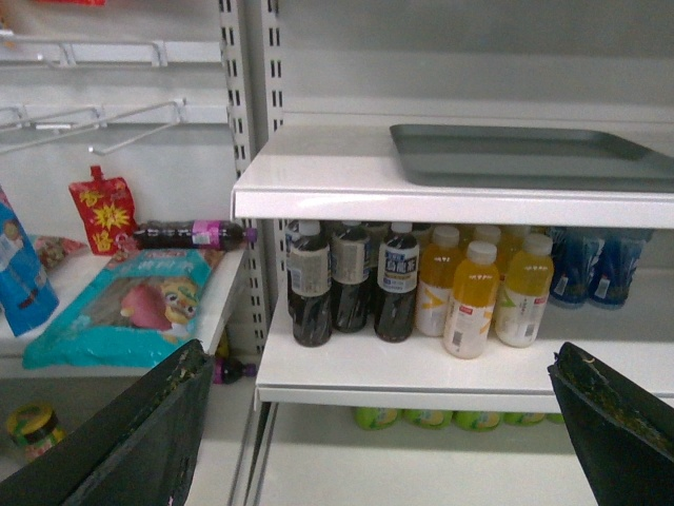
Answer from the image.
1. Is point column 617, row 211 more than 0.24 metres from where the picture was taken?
yes
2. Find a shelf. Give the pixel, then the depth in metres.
column 442, row 206, 0.47 metres
